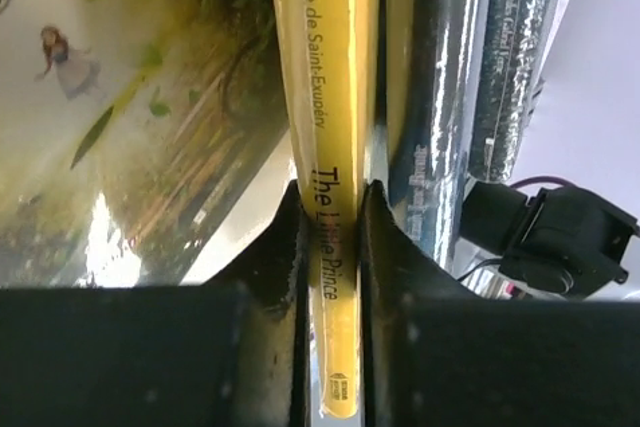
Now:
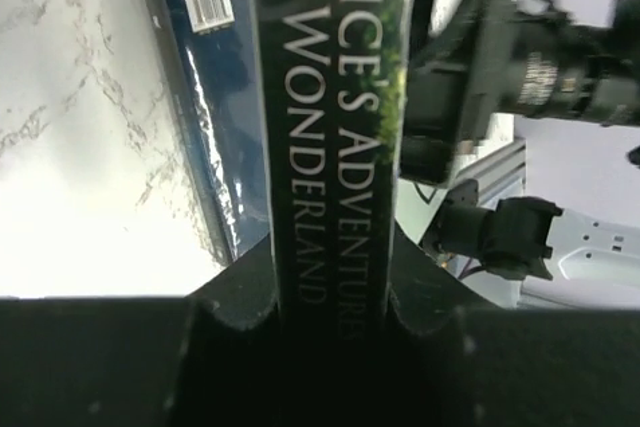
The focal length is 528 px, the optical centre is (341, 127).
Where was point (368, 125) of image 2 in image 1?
moved
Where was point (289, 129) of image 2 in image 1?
moved
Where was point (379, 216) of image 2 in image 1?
on the gripper
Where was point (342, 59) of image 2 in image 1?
moved
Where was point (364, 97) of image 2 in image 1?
moved
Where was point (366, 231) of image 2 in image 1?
on the gripper
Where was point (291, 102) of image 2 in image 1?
moved
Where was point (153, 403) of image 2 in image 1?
on the gripper
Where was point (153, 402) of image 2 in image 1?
on the gripper
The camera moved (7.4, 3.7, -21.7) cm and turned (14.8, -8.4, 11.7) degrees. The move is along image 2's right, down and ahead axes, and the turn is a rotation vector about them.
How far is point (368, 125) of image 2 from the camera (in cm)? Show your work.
Same point in image 1: it moved, so can't triangulate
Depth by eye ≈ 6.1 cm
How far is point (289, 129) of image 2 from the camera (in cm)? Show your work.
Same point in image 1: it moved, so can't triangulate
Depth by eye ≈ 6.2 cm
